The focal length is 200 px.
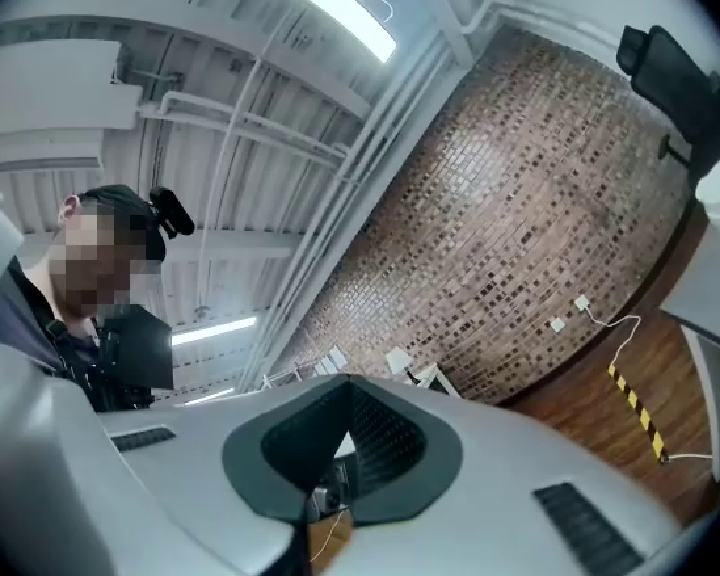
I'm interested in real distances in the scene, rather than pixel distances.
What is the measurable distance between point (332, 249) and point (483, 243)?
5.619 feet

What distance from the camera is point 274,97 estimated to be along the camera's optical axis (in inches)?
41.53

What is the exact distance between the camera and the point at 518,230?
4.132ft

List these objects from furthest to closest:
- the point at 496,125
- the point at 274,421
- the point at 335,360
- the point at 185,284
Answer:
the point at 335,360 → the point at 185,284 → the point at 496,125 → the point at 274,421

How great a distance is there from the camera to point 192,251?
4.534 ft

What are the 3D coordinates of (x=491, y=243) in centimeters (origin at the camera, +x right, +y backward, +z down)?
(106.3, -140.5, -34.2)

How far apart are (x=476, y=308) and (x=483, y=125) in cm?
160.7

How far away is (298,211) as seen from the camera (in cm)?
218.6

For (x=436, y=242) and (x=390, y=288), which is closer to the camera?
(x=436, y=242)

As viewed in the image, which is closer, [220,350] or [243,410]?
[243,410]

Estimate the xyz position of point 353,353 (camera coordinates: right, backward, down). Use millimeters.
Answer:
(-80, -2472, 842)

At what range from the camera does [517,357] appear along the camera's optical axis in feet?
4.46

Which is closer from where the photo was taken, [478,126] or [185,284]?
[478,126]

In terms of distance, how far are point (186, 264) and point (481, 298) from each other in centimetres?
293.4

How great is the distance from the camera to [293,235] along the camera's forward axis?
235.9cm

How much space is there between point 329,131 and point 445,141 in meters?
1.12

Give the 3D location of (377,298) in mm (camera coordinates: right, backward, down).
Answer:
(188, -2164, 117)

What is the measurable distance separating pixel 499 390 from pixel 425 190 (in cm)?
193.0

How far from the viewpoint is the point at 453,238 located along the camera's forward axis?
159.2 centimetres

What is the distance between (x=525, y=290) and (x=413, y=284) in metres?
0.97

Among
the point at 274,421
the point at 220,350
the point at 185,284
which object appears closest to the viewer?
the point at 274,421

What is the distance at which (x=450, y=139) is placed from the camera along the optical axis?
1.43 m

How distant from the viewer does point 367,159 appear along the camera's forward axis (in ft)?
5.28
